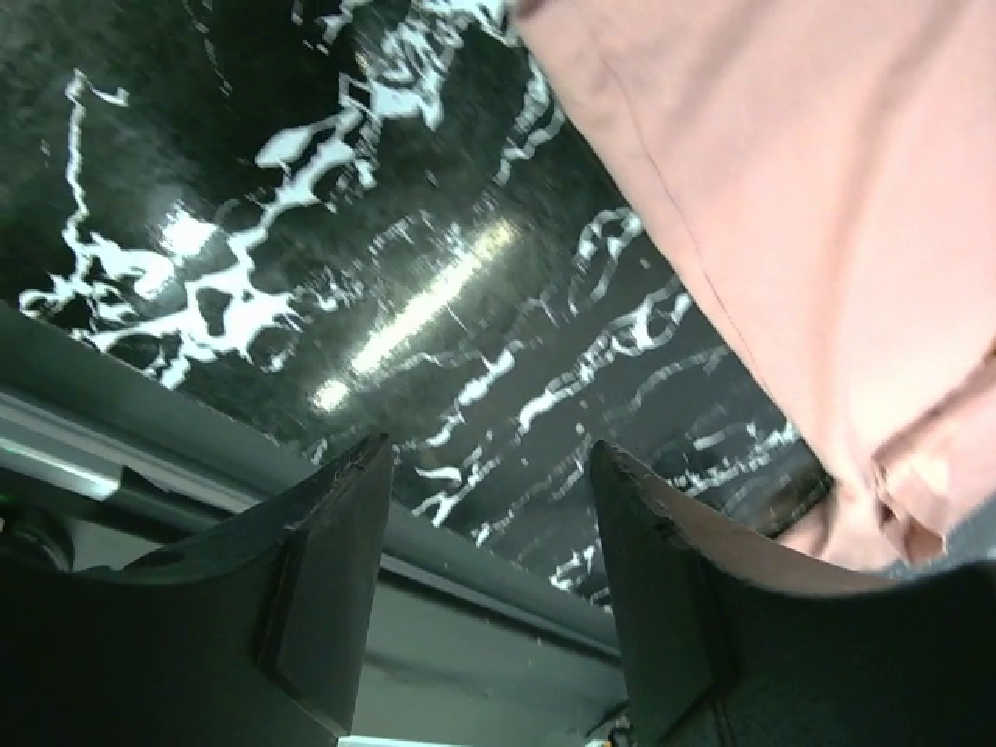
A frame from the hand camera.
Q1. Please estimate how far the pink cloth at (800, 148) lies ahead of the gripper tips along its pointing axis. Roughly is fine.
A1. Roughly 13 centimeters.

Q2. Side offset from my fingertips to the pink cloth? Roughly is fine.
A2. Maybe 11 centimeters right.

